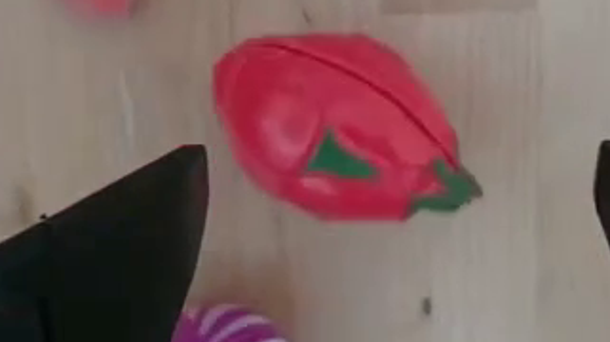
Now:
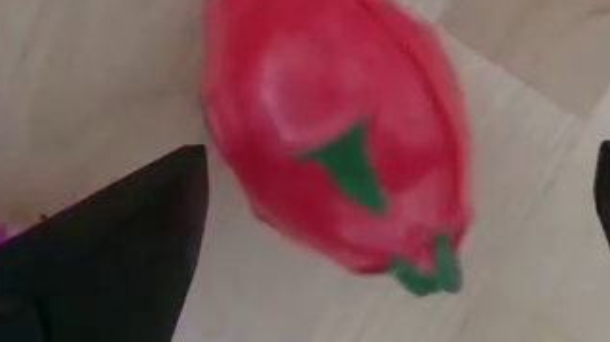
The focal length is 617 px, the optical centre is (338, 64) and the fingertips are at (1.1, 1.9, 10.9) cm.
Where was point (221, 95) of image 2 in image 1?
[249, 158]
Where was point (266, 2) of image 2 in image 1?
[241, 82]
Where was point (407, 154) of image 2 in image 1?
[372, 131]
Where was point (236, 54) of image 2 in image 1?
[244, 127]
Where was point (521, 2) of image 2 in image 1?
out of view
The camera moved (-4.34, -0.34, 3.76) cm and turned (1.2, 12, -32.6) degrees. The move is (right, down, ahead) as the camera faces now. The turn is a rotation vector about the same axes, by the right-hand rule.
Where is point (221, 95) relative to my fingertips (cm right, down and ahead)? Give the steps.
Match in image 1: (249, 158)
Lens distortion: small
Without the rotation = (249, 158) rotated by (-1.2, -12, 32.6) degrees = (74, 72)
Disparity in x = 74 - 221 = -147 px
Pixels from centre = 74 - 338 = -264 px
Depth = (focal length * move right - pixels from centre * move ahead) / disparity = (617 * (-4.34) - (-264) * 3.76) / (-147) = (-2677.78 - (-992.64)) / (-147) = -1685.14 / (-147) = 11.5 cm
Right of the camera = (x - centre x) * depth / focal length = (221 - 338) * 11.5 / 617 = -2.2 cm
Down from the camera = (y - centre y) * depth / focal length = (95 - 64) * 11.5 / 617 = 0.6 cm
From the fingertips = (right, down, depth) - fingertips = (-2.2, 0.6, 11.5) - (1.1, 1.9, 10.9) = (-3.3, -1.3, 0.6) cm
Is that point where the fingertips would close? maybe
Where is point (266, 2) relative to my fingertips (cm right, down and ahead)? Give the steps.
Match in image 1: (241, 82)
Lens distortion: small
Without the rotation = (241, 82) rotated by (-1.2, -12, 32.6) degrees = (112, 0)
Disparity in x = 112 - 266 = -154 px
Pixels from centre = 112 - 338 = -226 px
Depth = (focal length * move right - pixels from centre * move ahead) / disparity = (617 * (-4.34) - (-226) * 3.76) / (-154) = (-2677.78 - (-849.76)) / (-154) = -1828.02 / (-154) = 11.9 cm
Right of the camera = (x - centre x) * depth / focal length = (266 - 338) * 11.9 / 617 = -1.4 cm
Down from the camera = (y - centre y) * depth / focal length = (2 - 64) * 11.9 / 617 = -1.2 cm
From the fingertips = (right, down, depth) - fingertips = (-1.4, -1.2, 11.9) - (1.1, 1.9, 10.9) = (-2.5, -3.1, 1.0) cm
Is that point where the fingertips would close? no
